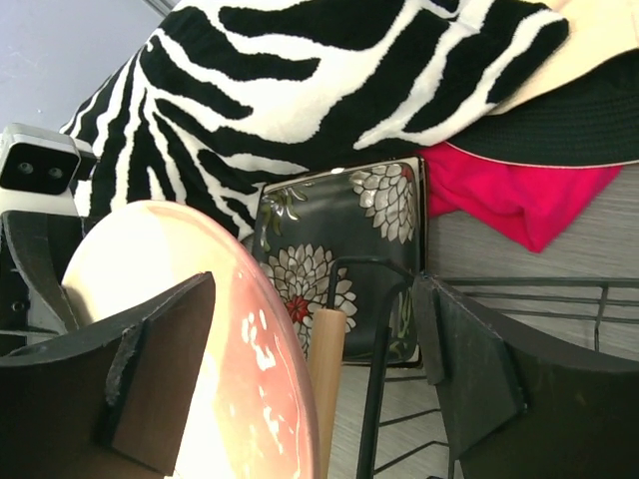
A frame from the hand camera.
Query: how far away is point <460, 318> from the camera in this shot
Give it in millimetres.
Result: around 105 mm
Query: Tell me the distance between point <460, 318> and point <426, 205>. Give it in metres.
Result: around 0.284 m
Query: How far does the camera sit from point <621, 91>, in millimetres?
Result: around 310 mm
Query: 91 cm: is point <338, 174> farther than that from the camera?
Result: no
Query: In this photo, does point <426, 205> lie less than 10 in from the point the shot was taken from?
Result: no
